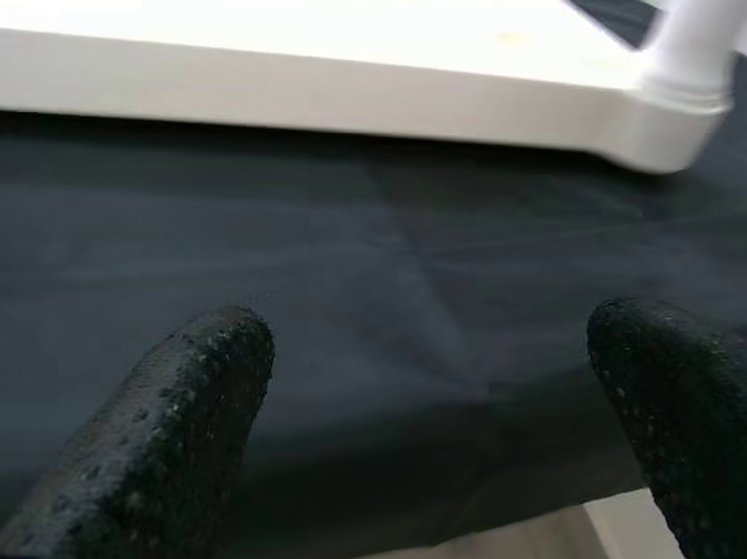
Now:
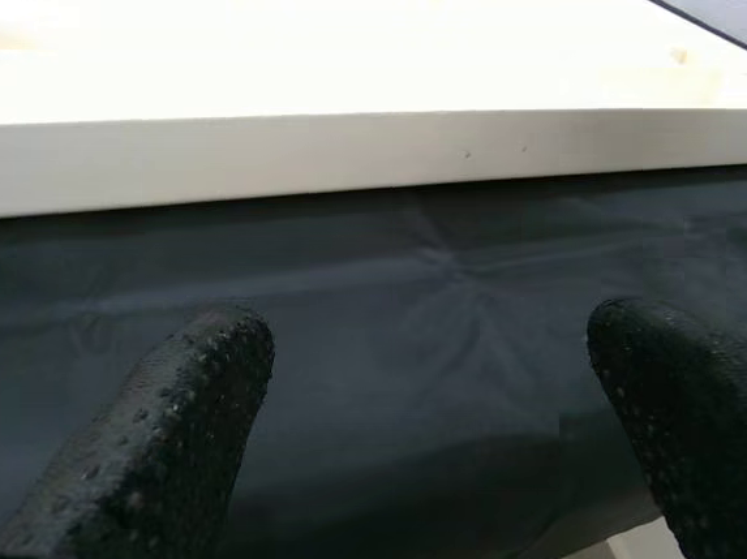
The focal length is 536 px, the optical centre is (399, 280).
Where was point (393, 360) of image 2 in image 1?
[335, 335]
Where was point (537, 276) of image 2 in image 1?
[488, 260]
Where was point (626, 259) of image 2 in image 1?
[580, 245]
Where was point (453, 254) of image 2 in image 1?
[406, 239]
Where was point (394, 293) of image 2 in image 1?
[343, 274]
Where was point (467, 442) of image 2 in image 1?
[400, 412]
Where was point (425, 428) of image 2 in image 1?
[360, 398]
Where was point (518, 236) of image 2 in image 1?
[473, 222]
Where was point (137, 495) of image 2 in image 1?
on the gripper
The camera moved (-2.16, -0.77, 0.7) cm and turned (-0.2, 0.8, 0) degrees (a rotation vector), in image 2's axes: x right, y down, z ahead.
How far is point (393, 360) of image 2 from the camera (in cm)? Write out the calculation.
In image 1: (335, 335)
Lens distortion: small
Corrected for the turn = (335, 335) rotated by (0.2, -0.8, 0) degrees = (327, 333)
Parallax in x = 327 - 393 = -66 px
Pixels from centre = 327 - 399 = -72 px
Depth = (focal length × move right - pixels from centre × move ahead) / parallax = (536 × (-2.16) - (-72) × 0.7) / (-66) = (-1157.76 - (-50.4)) / (-66) = -1107.36 / (-66) = 16.8 cm
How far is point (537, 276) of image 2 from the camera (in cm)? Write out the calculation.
In image 1: (488, 260)
Lens distortion: small
Corrected for the turn = (488, 260) rotated by (0.2, -0.8, 0) degrees = (480, 258)
Parallax in x = 480 - 537 = -57 px
Pixels from centre = 480 - 399 = 81 px
Depth = (focal length × move right - pixels from centre × move ahead) / parallax = (536 × (-2.16) - 81 × 0.7) / (-57) = (-1157.76 - 56.7) / (-57) = -1214.46 / (-57) = 21.3 cm
